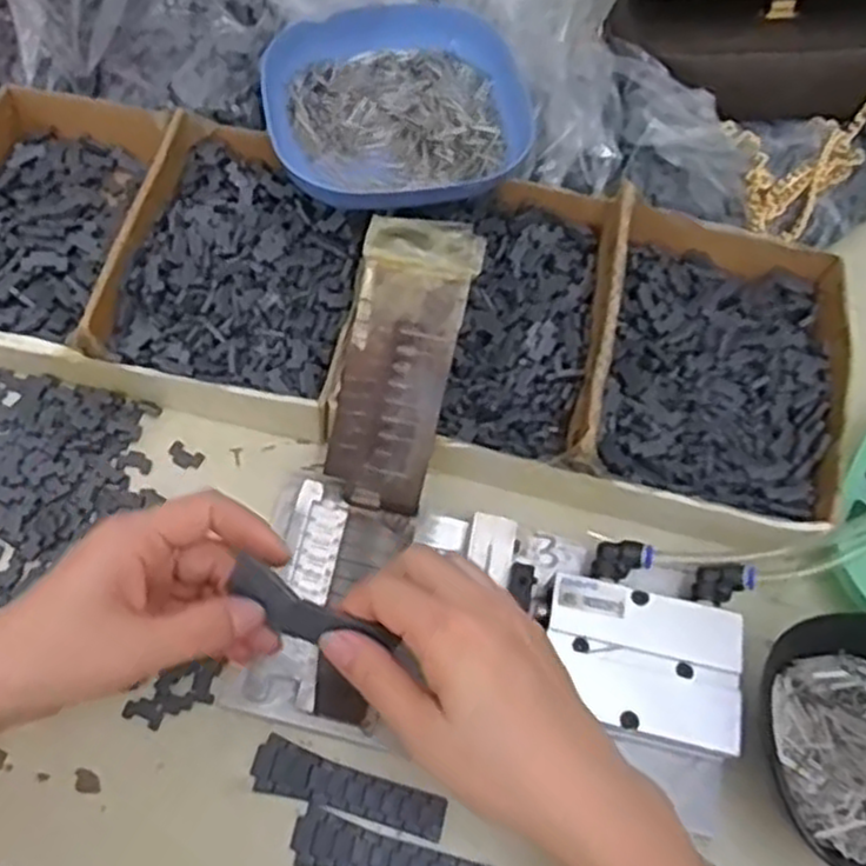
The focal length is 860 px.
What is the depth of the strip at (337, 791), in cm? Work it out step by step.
Opposite edges: (253, 759), (446, 813)
Actual size ≈ 8.9 cm
Apparent size = √((446 - 253)² + (813 - 759)²) = 200 px
Depth = focal length × actual size / apparent size = 860 × 8.9 / 200 = 38.3 cm
